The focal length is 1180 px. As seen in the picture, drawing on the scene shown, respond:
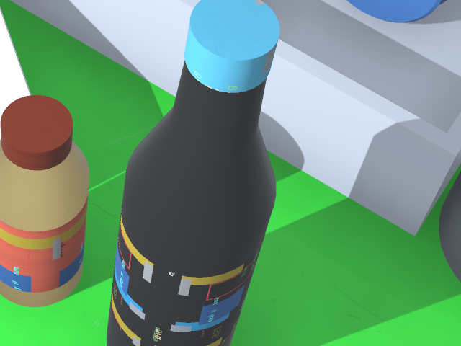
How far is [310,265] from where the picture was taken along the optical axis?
612 mm

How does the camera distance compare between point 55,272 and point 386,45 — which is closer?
point 55,272

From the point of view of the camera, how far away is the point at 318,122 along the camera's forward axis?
610 mm

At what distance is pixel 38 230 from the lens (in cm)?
51.9

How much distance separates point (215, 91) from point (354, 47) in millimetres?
316

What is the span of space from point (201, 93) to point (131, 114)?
0.256m

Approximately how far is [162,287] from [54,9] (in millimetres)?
246

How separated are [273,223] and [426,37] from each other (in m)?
0.169

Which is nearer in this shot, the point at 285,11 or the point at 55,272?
the point at 55,272

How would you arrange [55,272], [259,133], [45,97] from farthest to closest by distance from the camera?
[55,272], [45,97], [259,133]

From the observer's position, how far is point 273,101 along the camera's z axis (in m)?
0.619

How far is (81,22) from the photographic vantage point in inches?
26.08

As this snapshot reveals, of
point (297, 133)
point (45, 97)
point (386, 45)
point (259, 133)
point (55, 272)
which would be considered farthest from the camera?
point (386, 45)

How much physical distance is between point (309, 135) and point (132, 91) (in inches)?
4.21

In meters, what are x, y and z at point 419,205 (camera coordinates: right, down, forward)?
(0.098, 0.017, 0.612)

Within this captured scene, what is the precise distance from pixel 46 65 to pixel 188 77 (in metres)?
0.277

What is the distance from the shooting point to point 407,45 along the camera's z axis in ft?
2.315

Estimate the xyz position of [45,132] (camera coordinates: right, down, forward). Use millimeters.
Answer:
(-77, -17, 491)

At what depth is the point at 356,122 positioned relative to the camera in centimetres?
59.4

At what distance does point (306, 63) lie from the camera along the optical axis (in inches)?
23.26

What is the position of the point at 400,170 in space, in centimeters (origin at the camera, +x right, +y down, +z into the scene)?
(8.6, -0.1, 60.1)

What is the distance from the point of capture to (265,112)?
62.8cm
